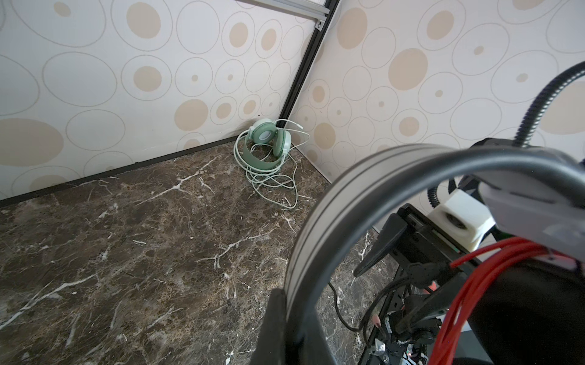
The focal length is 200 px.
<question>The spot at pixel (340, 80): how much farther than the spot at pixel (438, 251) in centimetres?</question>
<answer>Approximately 53.4 centimeters</answer>
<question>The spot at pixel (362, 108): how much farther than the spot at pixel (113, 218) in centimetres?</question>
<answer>Approximately 27.2 centimeters</answer>
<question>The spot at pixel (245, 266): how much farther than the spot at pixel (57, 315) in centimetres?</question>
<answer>Approximately 16.9 centimeters</answer>
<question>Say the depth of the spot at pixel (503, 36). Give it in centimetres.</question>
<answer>Approximately 47.7 centimeters</answer>
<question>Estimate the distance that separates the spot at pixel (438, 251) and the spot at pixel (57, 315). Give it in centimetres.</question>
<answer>Approximately 57.6 centimeters</answer>
